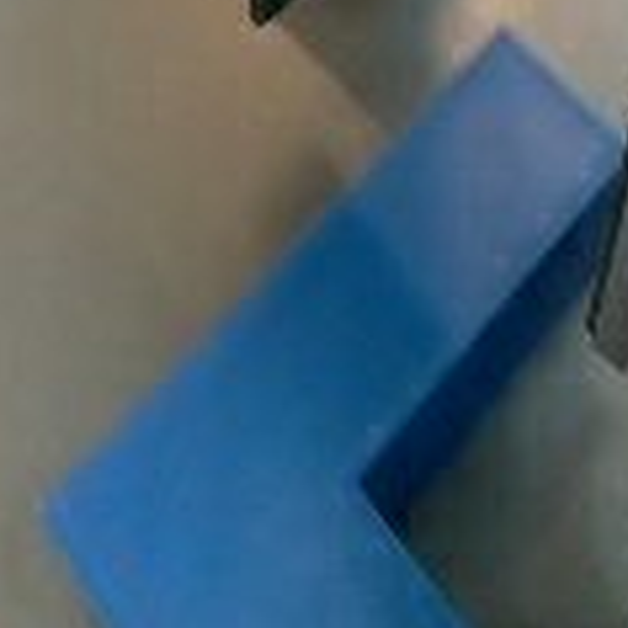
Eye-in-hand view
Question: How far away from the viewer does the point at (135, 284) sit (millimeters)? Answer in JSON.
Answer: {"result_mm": 170}

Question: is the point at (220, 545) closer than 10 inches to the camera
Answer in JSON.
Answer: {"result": true}

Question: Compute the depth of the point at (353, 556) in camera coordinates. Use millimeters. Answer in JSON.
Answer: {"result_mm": 114}

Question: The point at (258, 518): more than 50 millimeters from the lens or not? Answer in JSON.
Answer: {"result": true}

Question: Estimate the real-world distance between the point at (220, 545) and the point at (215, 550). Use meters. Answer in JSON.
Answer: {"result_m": 0.001}

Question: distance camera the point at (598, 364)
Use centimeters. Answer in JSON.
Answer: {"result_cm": 15.4}

